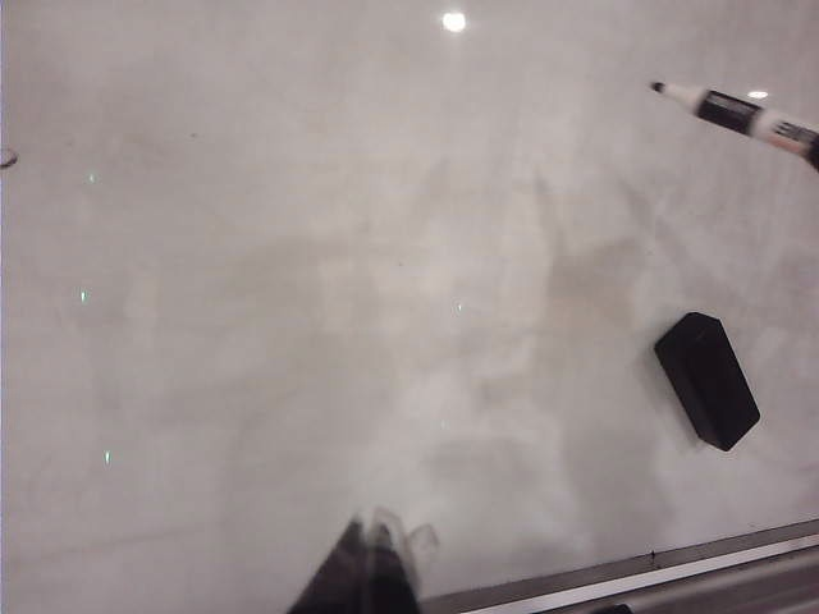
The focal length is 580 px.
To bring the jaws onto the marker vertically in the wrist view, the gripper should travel 2.4cm up.
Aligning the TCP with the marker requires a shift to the right.
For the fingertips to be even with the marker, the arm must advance 22.5cm.
